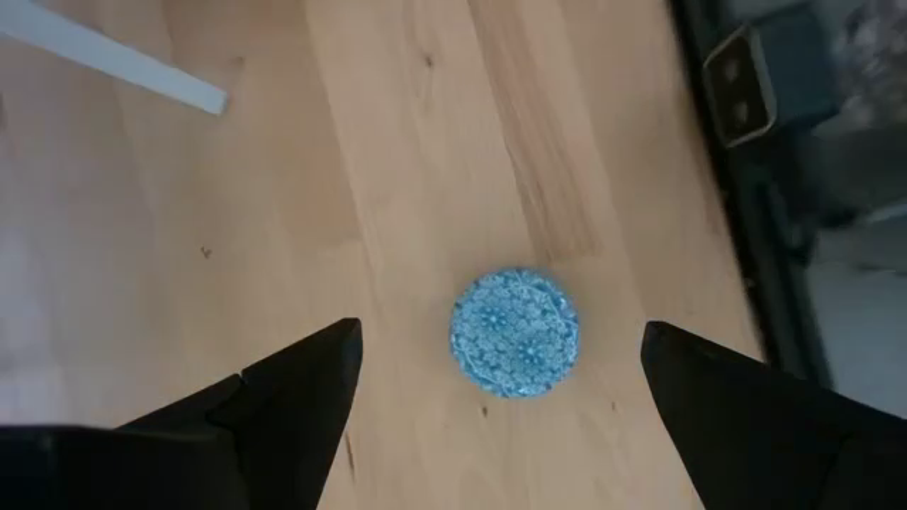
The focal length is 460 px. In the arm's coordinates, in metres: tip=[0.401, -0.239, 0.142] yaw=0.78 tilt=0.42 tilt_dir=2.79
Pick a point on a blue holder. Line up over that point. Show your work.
Blue holder: pixel (516, 330)
Where the gripper would land: (524, 307)
Gap right in the picture ≈ -0.003 m
Gap up in the picture ≈ -0.011 m
Picture right, in the arm's axes = (cos(yaw), sin(yaw)) = (cos(0.78), sin(0.78)) = (0.711, 0.703)
Picture up, in the arm's axes = (-sin(yaw), cos(yaw)) = (-0.703, 0.711)
Move = gap right * picture right + gap up * picture up = -0.003 * (0.711, 0.703) + (-0.011) * (-0.703, 0.711) = (0.006, -0.010) m
Goal = tip + move = (0.401, -0.239) + (0.006, -0.010) = (0.407, -0.249) m
Distance to move = sqrt(0.006^2 + (-0.010)^2) = 0.012 m
Lined up already (within 0.02 m)? 0.012 < 0.02, so yes
